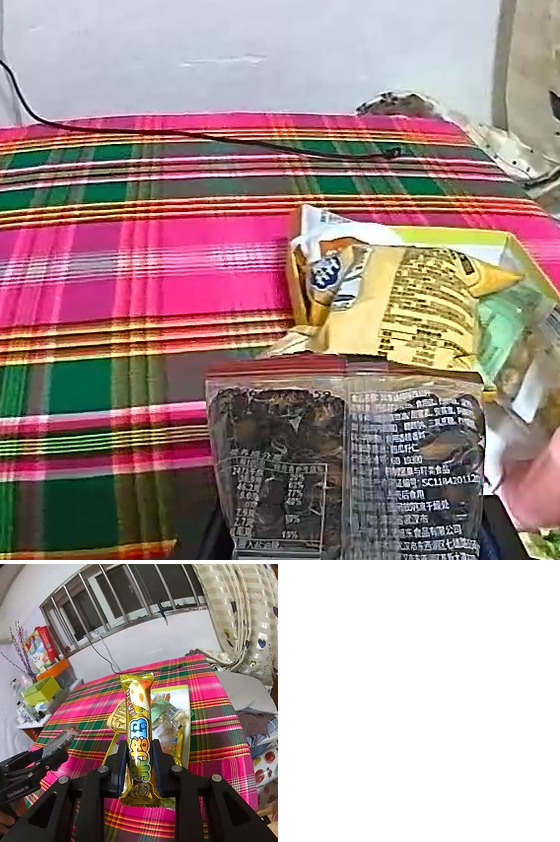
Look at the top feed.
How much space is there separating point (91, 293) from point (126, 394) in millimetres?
89

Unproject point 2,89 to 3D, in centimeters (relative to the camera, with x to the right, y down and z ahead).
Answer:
(-35.6, -25.1, 69.3)

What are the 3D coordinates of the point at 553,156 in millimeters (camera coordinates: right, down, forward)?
(369, -179, 762)

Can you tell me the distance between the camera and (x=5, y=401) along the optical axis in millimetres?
280

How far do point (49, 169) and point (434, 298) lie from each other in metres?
0.38

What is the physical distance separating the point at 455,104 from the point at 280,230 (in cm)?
52.0

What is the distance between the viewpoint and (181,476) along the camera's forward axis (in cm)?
25.3

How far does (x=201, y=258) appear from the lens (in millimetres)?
392

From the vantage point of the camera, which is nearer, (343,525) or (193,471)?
(343,525)

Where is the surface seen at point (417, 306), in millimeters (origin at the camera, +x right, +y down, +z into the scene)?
(52, 10, 227)

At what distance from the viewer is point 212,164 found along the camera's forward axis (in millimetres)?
508

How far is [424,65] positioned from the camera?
782mm

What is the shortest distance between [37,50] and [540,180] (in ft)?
2.28

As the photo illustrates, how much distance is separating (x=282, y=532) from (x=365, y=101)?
766 mm

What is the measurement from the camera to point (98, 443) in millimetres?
263

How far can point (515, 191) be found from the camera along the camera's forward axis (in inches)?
20.82

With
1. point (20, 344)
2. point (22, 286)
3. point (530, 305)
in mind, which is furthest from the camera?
point (22, 286)

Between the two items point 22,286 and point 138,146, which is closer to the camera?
point 22,286

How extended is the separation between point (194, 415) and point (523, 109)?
0.69 m

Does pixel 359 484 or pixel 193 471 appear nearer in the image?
pixel 359 484

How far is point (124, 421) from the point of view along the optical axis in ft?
0.91

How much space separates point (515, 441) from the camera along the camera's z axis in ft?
0.81

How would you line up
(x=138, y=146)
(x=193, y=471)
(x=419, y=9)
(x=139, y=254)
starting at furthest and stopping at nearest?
(x=419, y=9) → (x=138, y=146) → (x=139, y=254) → (x=193, y=471)
